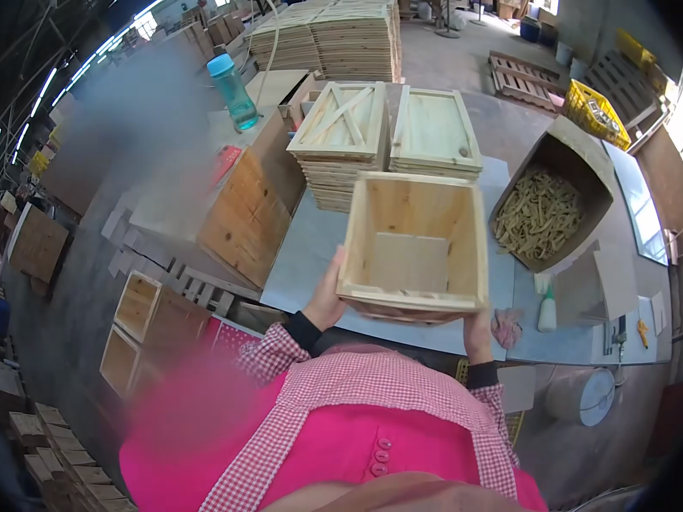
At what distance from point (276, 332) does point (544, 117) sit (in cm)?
176.2

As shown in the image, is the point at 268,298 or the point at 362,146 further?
the point at 268,298

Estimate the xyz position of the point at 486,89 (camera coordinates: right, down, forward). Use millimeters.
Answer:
(1596, -1744, 2081)

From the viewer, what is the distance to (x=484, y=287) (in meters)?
0.37

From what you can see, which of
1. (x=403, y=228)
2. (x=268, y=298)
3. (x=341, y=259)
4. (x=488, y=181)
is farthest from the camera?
(x=488, y=181)

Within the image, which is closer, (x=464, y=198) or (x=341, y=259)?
(x=341, y=259)

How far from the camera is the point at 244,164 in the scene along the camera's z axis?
620mm

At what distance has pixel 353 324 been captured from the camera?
2.345ft

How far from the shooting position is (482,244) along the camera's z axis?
389 mm

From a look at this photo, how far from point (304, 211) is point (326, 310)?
1.912 ft

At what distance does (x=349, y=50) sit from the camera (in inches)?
49.04

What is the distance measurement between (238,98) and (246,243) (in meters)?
0.42

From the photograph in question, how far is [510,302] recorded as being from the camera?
2.285 ft

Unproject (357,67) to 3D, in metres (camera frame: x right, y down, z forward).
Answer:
(0.119, -1.204, 1.372)

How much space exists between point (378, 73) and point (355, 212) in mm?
1447

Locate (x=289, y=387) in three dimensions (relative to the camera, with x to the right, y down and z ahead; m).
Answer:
(-0.053, 0.140, 0.251)

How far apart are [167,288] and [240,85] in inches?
29.73

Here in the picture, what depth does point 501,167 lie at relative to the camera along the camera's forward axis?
0.91 metres

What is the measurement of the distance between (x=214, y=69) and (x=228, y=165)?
265mm

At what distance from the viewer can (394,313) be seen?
1.745ft

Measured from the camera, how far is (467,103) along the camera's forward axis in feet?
3.66

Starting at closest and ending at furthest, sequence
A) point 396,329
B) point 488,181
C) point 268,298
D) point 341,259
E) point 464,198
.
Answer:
point 341,259, point 464,198, point 396,329, point 268,298, point 488,181

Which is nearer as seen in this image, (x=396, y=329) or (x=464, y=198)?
(x=464, y=198)
